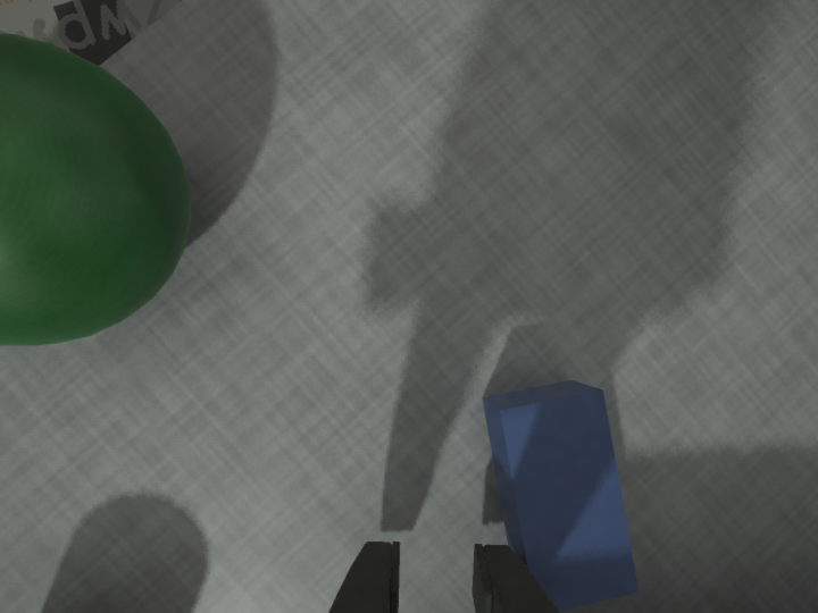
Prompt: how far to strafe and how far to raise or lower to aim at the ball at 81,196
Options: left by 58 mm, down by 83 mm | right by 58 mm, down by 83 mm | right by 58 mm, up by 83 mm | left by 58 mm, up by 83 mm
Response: left by 58 mm, up by 83 mm

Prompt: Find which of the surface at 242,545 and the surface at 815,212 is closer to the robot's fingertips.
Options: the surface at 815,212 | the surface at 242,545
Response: the surface at 242,545

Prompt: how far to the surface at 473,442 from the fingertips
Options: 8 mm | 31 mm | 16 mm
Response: 31 mm

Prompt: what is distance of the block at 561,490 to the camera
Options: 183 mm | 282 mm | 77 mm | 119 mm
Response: 119 mm

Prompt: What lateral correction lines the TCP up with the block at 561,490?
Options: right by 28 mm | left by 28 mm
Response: right by 28 mm

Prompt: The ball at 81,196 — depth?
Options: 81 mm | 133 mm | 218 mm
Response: 81 mm

